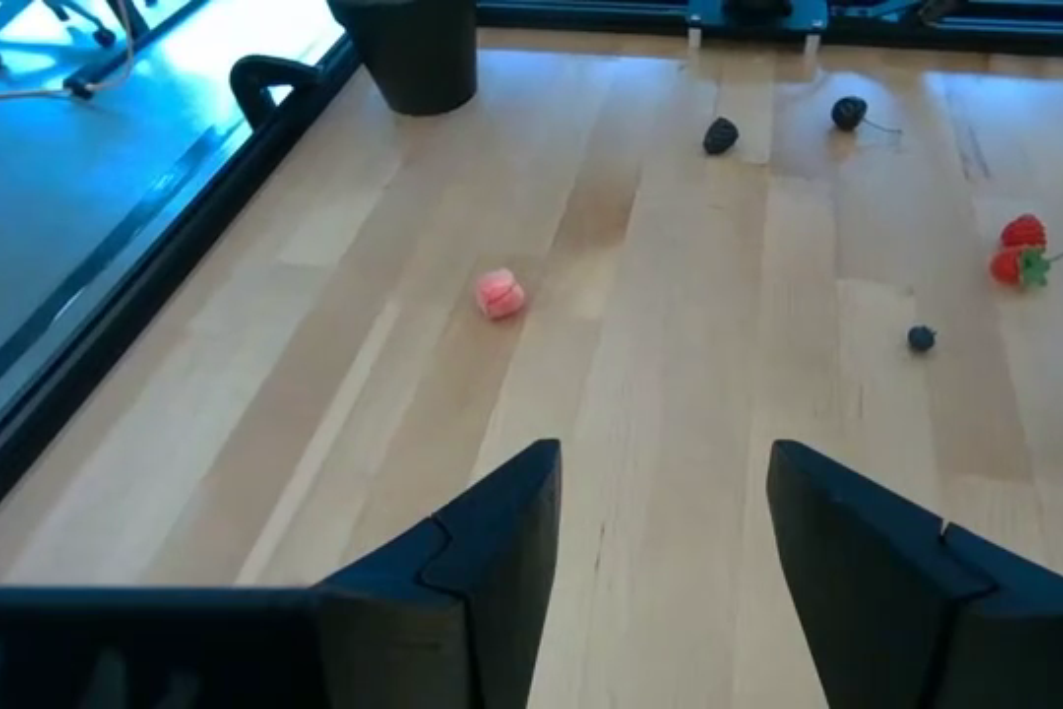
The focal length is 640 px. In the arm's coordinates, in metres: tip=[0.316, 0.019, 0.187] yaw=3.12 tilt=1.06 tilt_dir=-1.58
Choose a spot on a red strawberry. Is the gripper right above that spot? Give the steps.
Red strawberry: pixel (1024, 233)
Where the gripper would land: below the picture
Offset right in the picture ≈ 0.246 m
Offset up in the picture ≈ 0.263 m
Picture right, in the arm's axes = (cos(yaw), sin(yaw)) = (cos(3.12), sin(3.12)) = (-1.000, 0.022)
Picture up, in the arm's axes = (-sin(yaw), cos(yaw)) = (-0.022, -1.000)
Move = offset right · picture right + offset up · picture up = 0.246 · (-1.000, 0.022) + 0.263 · (-0.022, -1.000) = (-0.252, -0.258) m
Goal = tip + move = (0.316, 0.019) + (-0.252, -0.258) = (0.064, -0.239) m
Distance to move = √((-0.252)² + (-0.258)²) = 0.361 m
Lined up (within 0.02 m)? 0.361 ≥ 0.02, so no
